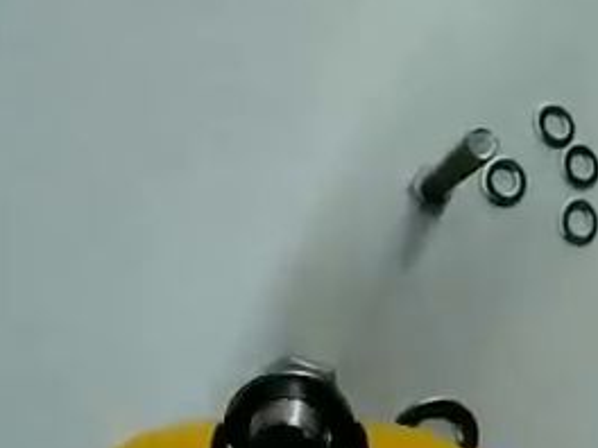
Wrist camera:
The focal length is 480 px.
Query: Under 0.076 m from the camera, point (x=121, y=397)?
Result: no
Query: Camera distance of point (x=220, y=356), in m?
Result: 0.173 m
Query: How far is point (x=528, y=7) from point (x=220, y=356), in m?
Result: 0.202 m
Query: What depth would a depth sensor at the camera report for point (x=118, y=188), in m?
Result: 0.183 m
Query: Point (x=528, y=7) — depth, in m?
Result: 0.187 m
Query: Q: distance between point (x=69, y=7) and point (x=121, y=397), in m?
Result: 0.180 m
Query: I'd like to know the distance between point (x=300, y=250) and point (x=118, y=188). [m]
Result: 0.077 m
